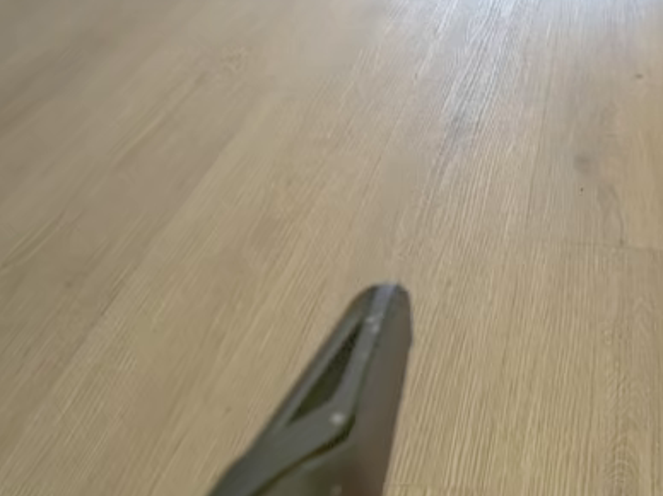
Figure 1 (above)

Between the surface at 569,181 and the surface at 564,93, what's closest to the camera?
surface at 569,181
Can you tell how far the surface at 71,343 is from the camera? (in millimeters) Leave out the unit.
866
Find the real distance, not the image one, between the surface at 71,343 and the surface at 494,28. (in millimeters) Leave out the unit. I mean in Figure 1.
760
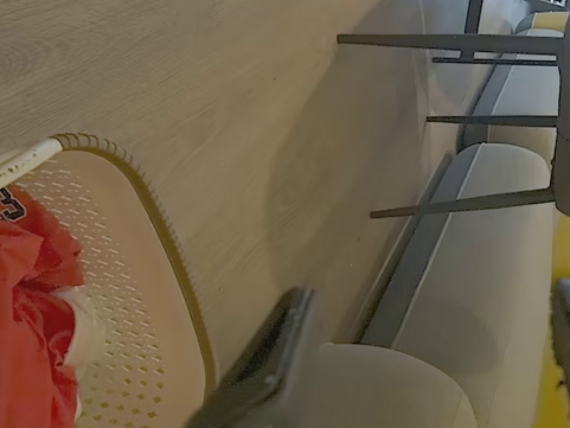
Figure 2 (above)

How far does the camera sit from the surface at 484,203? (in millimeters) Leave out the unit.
1218
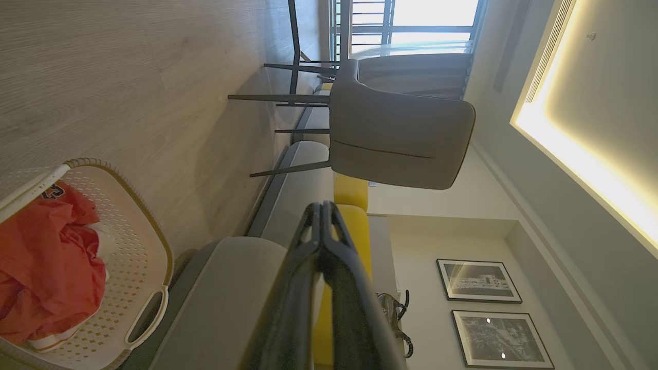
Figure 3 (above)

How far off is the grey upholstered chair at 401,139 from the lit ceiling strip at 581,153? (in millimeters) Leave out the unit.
2119
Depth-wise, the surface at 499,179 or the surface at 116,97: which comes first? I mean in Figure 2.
surface at 116,97
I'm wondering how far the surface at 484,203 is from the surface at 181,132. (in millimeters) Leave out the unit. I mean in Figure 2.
722
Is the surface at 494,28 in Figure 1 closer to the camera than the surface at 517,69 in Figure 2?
Yep.
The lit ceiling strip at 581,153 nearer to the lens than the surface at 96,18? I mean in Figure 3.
Nope.
